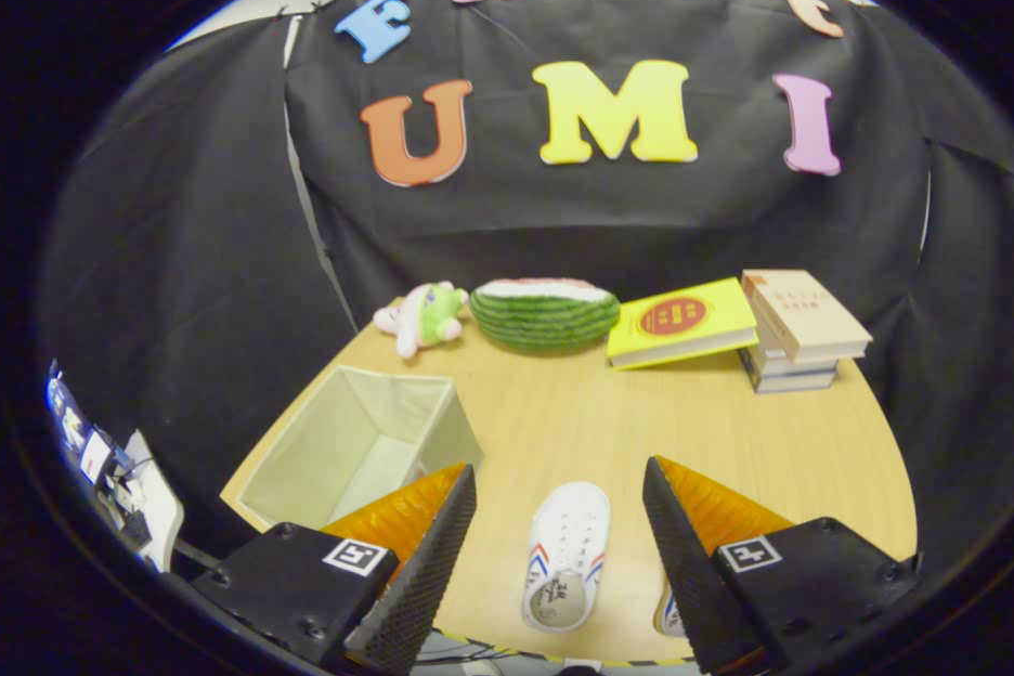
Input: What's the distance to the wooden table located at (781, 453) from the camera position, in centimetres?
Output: 42.3 cm
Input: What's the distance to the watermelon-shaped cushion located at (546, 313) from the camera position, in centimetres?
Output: 63.6 cm
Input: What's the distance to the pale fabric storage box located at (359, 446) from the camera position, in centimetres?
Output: 46.1 cm
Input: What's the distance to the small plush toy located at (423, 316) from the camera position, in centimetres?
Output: 71.3 cm
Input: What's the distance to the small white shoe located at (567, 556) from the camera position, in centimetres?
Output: 30.4 cm
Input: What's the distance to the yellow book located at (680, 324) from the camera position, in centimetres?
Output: 60.6 cm
